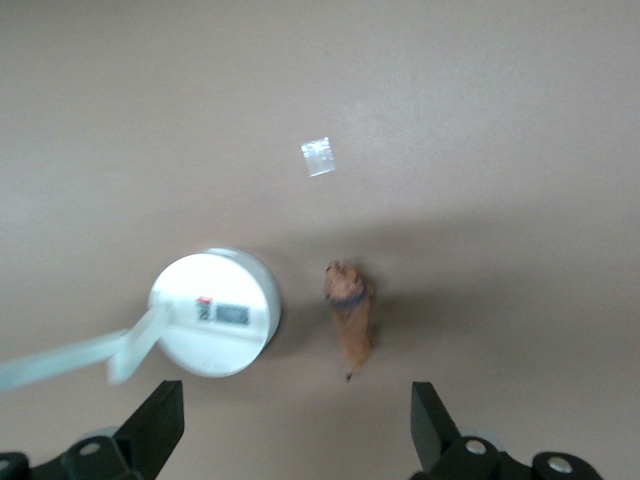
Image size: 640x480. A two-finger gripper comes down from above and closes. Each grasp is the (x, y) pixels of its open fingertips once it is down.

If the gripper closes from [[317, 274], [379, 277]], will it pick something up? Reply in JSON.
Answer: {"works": true}

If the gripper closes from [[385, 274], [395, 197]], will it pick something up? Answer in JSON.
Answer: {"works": false, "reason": "misses"}

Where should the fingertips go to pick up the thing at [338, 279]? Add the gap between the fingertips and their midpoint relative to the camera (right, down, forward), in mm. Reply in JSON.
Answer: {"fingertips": [[315, 267], [381, 293]], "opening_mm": 57, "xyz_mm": [20, 29, 313]}

